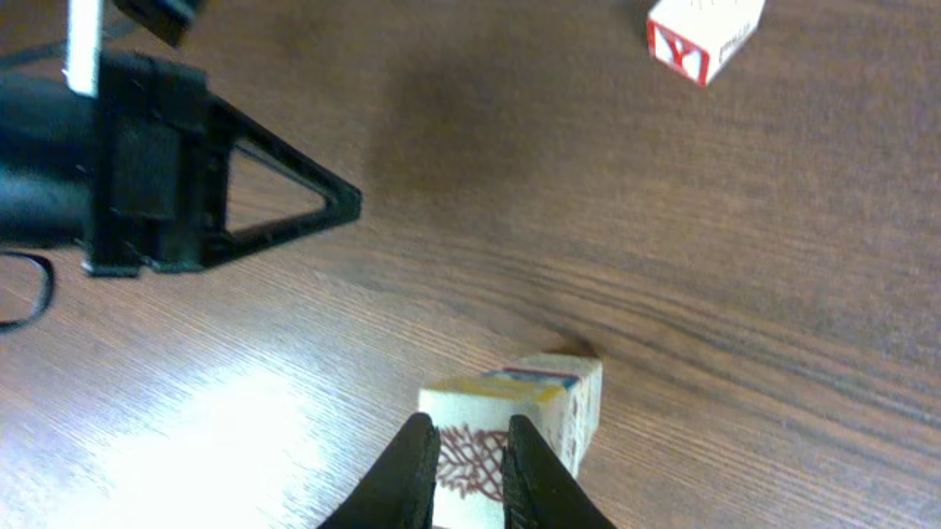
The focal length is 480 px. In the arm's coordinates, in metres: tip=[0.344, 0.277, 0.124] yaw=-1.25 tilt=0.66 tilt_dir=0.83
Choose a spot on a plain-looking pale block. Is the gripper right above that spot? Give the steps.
Plain-looking pale block: pixel (700, 30)
Spot straight below the gripper: (479, 430)
Gap right in the image ≈ 0.060 m
Gap up in the image ≈ 0.138 m
Image right, in the arm's axes = (cos(yaw), sin(yaw)) = (cos(-1.25), sin(-1.25)) = (0.315, -0.949)
Image up, in the arm's axes = (-sin(yaw), cos(yaw)) = (0.949, 0.315)
Move = gap right * image right + gap up * image up = 0.060 * (0.315, -0.949) + 0.138 * (0.949, 0.315) = (0.150, -0.013) m
Goal = tip + move = (0.344, 0.277) + (0.150, -0.013) = (0.494, 0.264) m
Length of the move = sqrt(0.150^2 + (-0.013)^2) = 0.151 m
Lined up (within 0.02 m)? 0.151 >= 0.02, so no
